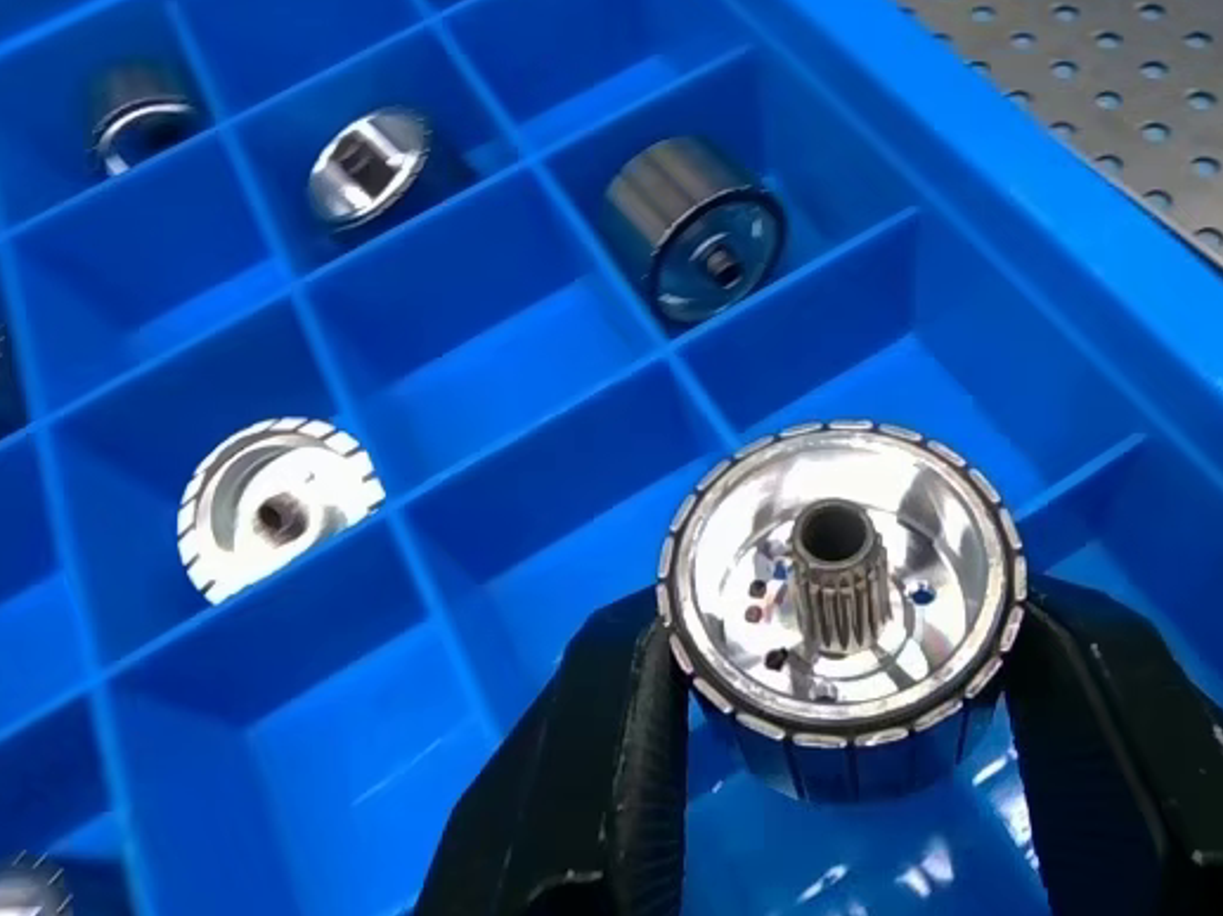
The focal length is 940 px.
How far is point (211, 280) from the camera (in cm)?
21.8
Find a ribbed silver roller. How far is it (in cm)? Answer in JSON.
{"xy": [843, 588], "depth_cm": 9.1}
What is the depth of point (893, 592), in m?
0.097
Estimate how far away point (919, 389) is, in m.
0.183
